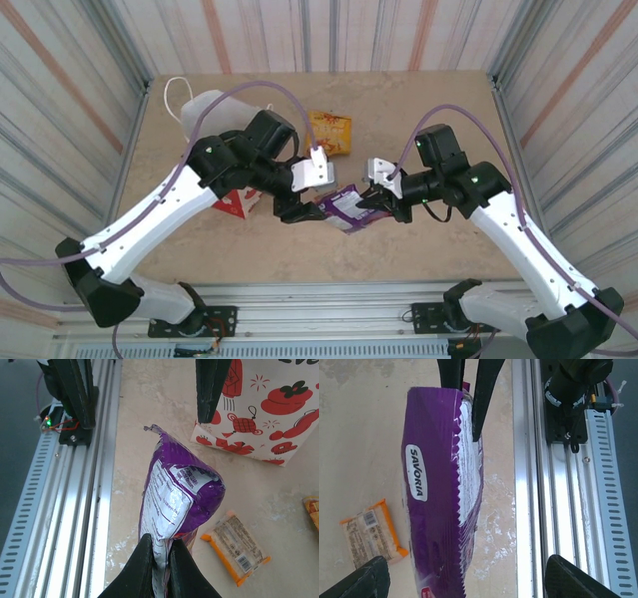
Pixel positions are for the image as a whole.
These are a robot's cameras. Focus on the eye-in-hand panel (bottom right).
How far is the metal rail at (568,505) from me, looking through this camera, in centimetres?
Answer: 38.3 cm
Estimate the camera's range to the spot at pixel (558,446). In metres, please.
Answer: 0.419 m
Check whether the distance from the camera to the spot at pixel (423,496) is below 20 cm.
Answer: yes
